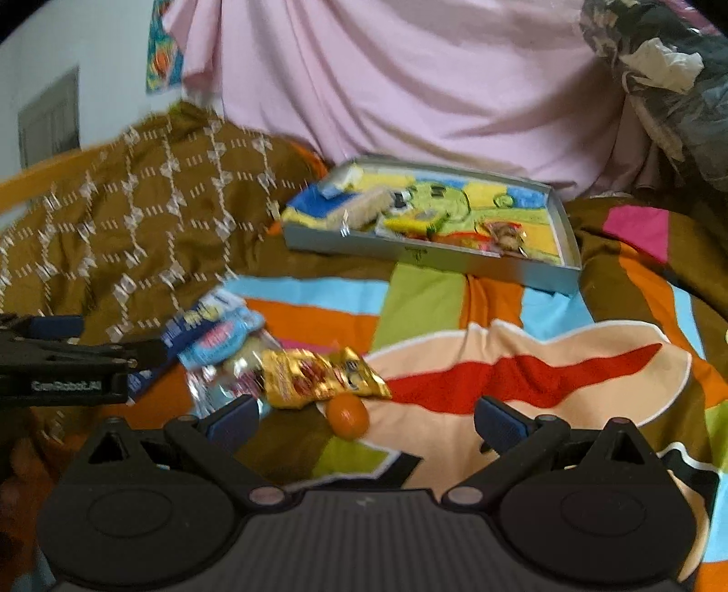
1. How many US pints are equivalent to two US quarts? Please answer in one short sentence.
Two US quarts are equivalent to four US pints.
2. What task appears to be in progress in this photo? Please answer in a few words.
Sorting or moving packets
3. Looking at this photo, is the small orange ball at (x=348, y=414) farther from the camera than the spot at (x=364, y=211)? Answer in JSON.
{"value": false}
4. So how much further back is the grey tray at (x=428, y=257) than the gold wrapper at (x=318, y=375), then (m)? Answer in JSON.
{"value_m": 0.065}
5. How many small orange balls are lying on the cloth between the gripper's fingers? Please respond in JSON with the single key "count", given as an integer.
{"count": 1}
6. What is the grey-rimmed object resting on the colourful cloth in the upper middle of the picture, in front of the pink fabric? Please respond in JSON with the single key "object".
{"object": "tray"}
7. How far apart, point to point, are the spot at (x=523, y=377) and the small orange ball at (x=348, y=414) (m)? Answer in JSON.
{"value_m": 0.147}
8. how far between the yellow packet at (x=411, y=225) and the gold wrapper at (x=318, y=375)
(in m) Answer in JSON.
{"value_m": 0.191}
